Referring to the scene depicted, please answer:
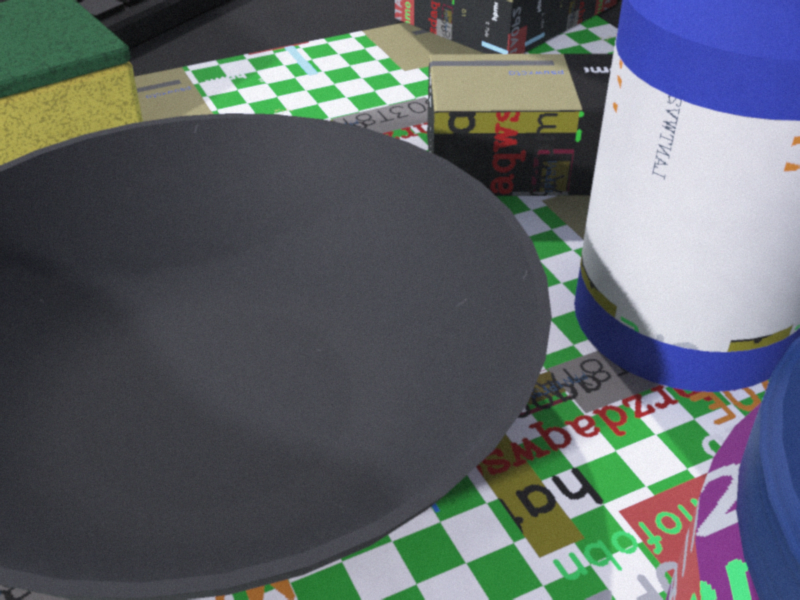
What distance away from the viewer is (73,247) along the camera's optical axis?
271mm

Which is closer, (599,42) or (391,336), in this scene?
(391,336)

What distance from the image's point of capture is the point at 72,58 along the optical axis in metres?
0.33

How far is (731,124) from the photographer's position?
205 millimetres

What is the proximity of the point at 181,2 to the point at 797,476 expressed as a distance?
0.39 m

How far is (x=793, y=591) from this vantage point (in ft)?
0.31

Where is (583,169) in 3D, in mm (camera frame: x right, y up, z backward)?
(62, 44, -320)

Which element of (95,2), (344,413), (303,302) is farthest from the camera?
(95,2)

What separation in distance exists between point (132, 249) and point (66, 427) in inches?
2.44

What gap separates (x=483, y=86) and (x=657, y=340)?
0.11m

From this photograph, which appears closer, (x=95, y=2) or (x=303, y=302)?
(x=303, y=302)

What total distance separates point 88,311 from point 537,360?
0.14 m

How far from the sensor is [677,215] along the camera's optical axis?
0.735 ft

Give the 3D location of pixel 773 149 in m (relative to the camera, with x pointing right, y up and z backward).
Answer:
(0.082, 0.033, -0.206)

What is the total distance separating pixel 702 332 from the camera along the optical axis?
0.793ft

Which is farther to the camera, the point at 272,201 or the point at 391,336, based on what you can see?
the point at 272,201

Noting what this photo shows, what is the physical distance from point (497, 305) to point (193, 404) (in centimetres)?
8.3

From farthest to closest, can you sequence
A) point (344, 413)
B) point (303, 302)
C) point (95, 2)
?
point (95, 2), point (303, 302), point (344, 413)

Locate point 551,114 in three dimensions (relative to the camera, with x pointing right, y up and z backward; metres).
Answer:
(0.049, 0.060, -0.306)

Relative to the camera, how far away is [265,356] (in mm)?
259

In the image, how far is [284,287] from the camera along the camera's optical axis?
11.01 inches

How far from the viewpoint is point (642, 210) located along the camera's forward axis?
23.1cm

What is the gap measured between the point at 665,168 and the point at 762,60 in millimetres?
34
